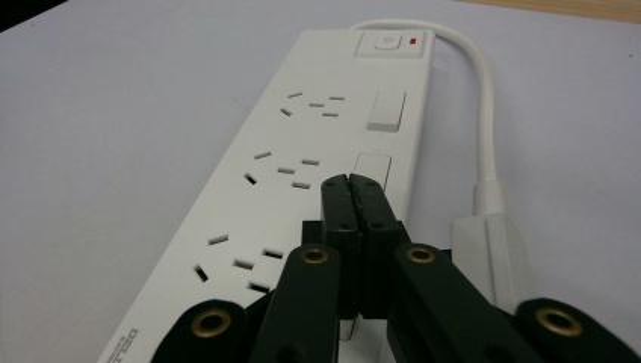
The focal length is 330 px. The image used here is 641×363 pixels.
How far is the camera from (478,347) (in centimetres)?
4.7

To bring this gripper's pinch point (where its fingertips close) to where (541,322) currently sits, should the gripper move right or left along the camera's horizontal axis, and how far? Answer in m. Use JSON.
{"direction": "right", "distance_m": 0.028}

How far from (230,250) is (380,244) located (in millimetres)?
67

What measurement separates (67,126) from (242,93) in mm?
132

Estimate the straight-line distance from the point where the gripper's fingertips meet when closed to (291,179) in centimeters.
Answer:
3.4

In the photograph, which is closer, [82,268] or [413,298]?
[413,298]

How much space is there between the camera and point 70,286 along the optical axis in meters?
0.15

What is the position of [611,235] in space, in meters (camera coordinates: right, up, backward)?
(0.113, -0.021, -0.126)

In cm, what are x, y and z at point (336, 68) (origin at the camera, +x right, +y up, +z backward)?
(0.9, 6.3, -18.4)

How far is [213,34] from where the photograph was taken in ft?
0.97

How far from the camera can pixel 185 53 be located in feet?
0.92

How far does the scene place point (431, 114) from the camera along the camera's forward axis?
184 millimetres

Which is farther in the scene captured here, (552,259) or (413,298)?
(552,259)

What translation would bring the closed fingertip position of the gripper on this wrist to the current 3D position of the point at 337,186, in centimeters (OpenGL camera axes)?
(-0.4, 0.5, 1.5)

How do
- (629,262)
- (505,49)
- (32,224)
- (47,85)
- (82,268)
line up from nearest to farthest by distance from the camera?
(629,262), (82,268), (32,224), (505,49), (47,85)

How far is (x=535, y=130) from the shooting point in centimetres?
16.5

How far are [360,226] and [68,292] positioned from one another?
14.7cm

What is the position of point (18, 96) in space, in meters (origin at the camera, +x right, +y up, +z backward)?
(-0.256, 0.072, -0.278)

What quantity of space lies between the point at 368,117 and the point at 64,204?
176mm

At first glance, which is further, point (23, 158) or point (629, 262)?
point (23, 158)

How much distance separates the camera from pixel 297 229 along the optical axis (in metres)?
0.12

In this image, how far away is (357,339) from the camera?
0.08 meters

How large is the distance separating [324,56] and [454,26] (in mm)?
112

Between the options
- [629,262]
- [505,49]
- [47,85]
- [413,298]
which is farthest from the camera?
[47,85]

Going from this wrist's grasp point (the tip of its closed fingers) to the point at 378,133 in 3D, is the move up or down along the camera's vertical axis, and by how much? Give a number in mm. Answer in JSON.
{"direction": "up", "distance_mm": 28}

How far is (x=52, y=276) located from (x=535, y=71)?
280 millimetres

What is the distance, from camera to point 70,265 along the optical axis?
158mm
